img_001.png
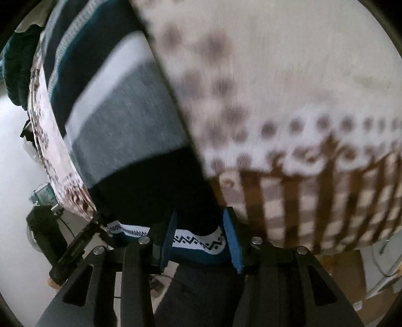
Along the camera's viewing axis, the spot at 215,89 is 9.4 cm out.
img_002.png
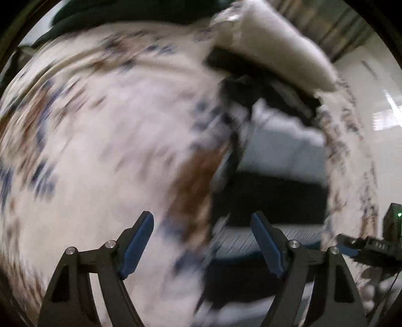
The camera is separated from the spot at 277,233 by 7.9 cm.
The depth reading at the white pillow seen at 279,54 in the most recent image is 18.1 cm.
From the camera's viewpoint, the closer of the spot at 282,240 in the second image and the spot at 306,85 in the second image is the spot at 282,240 in the second image.
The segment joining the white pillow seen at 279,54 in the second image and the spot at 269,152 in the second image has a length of 17.4 cm.
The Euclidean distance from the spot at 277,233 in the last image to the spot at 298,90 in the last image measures 30.6 cm.
